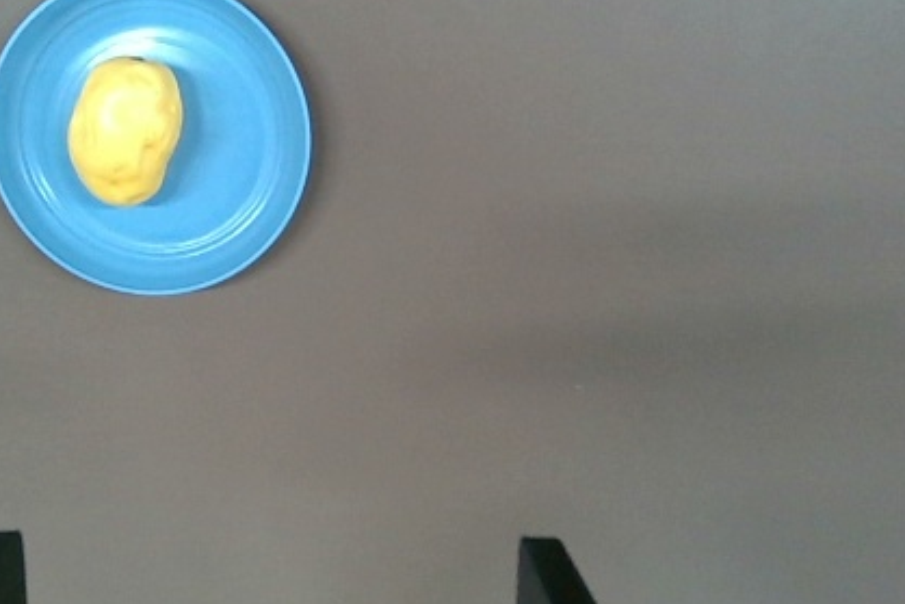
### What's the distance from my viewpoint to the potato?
Approximately 48.6 centimeters.

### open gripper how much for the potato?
Approximately 6.0 centimeters.

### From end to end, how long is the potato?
Approximately 8.6 centimeters.

